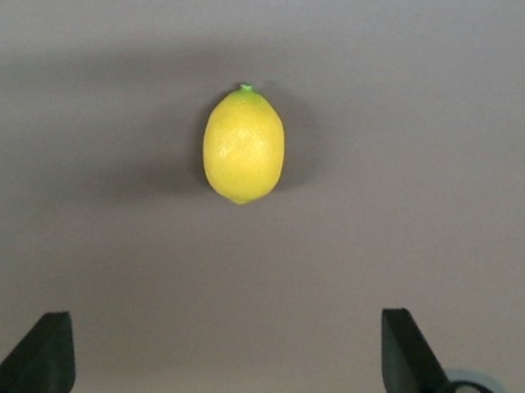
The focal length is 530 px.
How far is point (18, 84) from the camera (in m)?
0.436
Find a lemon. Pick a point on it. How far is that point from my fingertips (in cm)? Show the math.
Where the fingertips would meet: at (228, 317), depth: about 16.4 cm
Lemon: at (244, 147), depth: about 37.5 cm
Forward = object depth - fingertip depth = 37.5 - 16.4 = 21.1 cm
Right of the fingertips: about -0.3 cm
Down from the fingertips: about -4.4 cm
Straight-line distance = sqrt(forward^2 + right^2 + down^2) = sqrt(21.1^2 + (-0.3)^2 + (-4.4)^2) = 21.6 cm
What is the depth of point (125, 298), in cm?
48.2
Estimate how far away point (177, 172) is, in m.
0.451
